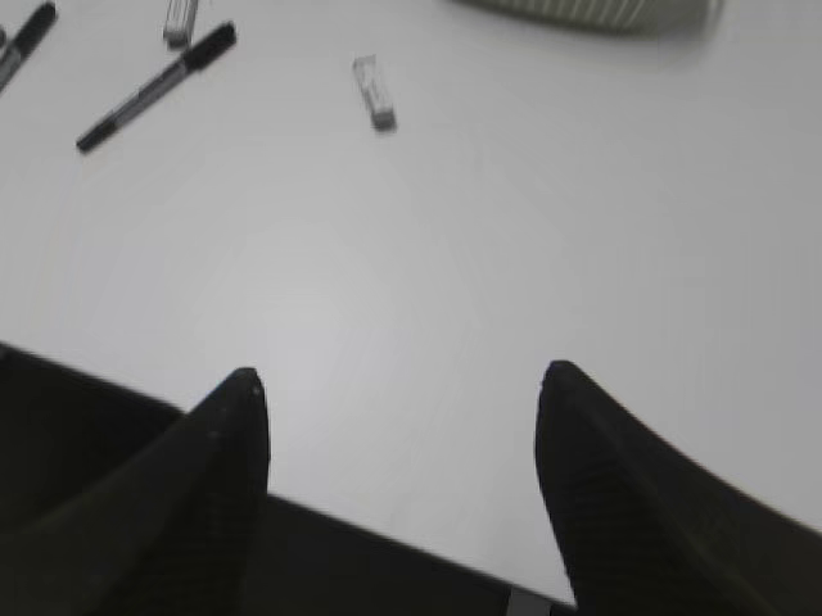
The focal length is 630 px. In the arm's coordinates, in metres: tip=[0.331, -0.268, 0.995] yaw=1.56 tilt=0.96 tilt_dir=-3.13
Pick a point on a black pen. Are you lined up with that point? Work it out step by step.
Black pen: pixel (221, 39)
Where the gripper would land if lowered vertically: (416, 563)
Error right in the picture ≈ -0.130 m
Error up in the picture ≈ 0.340 m
Picture right, in the arm's axes = (cos(yaw), sin(yaw)) = (cos(1.56), sin(1.56)) = (0.011, 1.000)
Picture up, in the arm's axes = (-sin(yaw), cos(yaw)) = (-1.000, 0.011)
Move = error right × picture right + error up × picture up = -0.130 × (0.011, 1.000) + 0.340 × (-1.000, 0.011) = (-0.341, -0.126) m
Goal = tip + move = (0.331, -0.268) + (-0.341, -0.126) = (-0.010, -0.394) m
Length of the move = √((-0.341)² + (-0.126)²) = 0.364 m
Lined up (within 0.02 m)? 0.364 ≥ 0.02, so no
